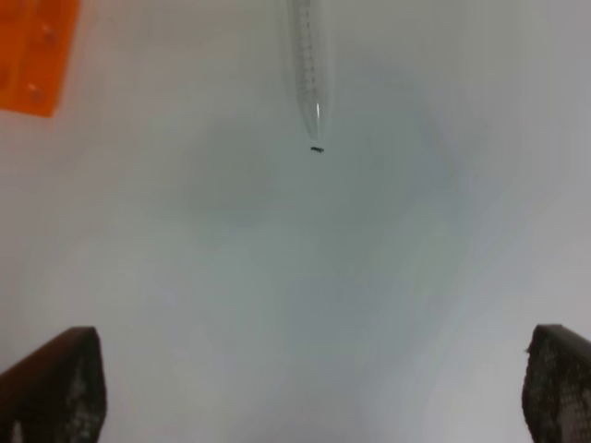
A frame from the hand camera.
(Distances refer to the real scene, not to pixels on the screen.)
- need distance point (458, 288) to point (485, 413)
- 3.0 inches
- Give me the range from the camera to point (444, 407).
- 13.6 inches
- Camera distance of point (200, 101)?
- 14.1 inches
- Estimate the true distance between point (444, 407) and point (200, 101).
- 9.6 inches
